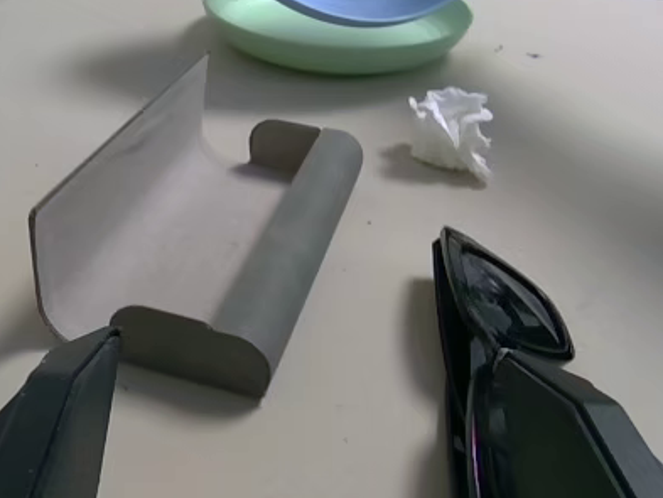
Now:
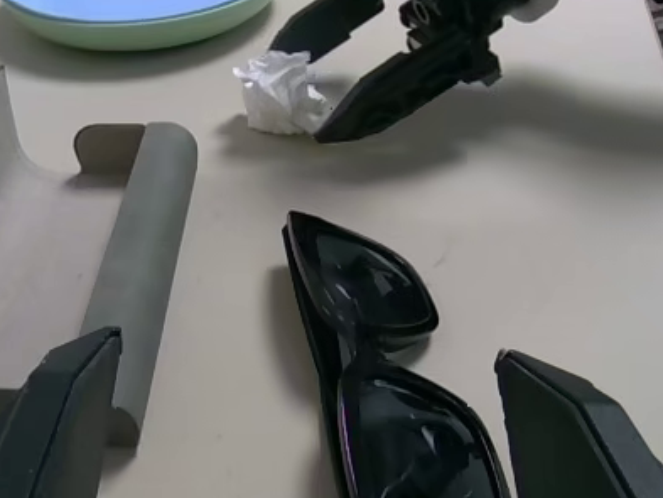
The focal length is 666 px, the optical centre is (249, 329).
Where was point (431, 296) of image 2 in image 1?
[568, 331]
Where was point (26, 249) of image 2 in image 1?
[190, 214]
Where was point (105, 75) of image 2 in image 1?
[286, 88]
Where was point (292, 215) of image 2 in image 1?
[446, 230]
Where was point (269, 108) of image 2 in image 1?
[436, 140]
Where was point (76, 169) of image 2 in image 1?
[246, 159]
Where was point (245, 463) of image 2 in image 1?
[361, 435]
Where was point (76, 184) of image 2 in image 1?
[243, 172]
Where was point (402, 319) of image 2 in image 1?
[538, 342]
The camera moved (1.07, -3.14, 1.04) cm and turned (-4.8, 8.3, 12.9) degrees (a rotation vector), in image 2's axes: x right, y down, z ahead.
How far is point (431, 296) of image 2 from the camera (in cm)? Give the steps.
Same point in image 1: (568, 331)
Lens distortion: small
With the camera's turn undone = (568, 331) rotated by (4.8, -8.3, -12.9) degrees = (446, 219)
Parallax in y = 219 - 296 = -77 px
Pixels from centre = 219 - 329 = -110 px
Depth = (focal length · move down - pixels from centre · move ahead) / parallax = (666 · (-3.14) - (-110) · 1.04) / (-77) = (-2091.24 - (-114.4)) / (-77) = -1976.84 / (-77) = 25.7 cm
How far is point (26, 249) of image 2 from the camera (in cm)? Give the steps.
Same point in image 1: (190, 214)
Lens distortion: small
With the camera's turn undone = (190, 214) rotated by (4.8, -8.3, -12.9) degrees = (58, 180)
Parallax in y = 180 - 249 = -69 px
Pixels from centre = 180 - 329 = -149 px
Depth = (focal length · move down - pixels from centre · move ahead) / parallax = (666 · (-3.14) - (-149) · 1.04) / (-69) = (-2091.24 - (-154.96)) / (-69) = -1936.28 / (-69) = 28.1 cm
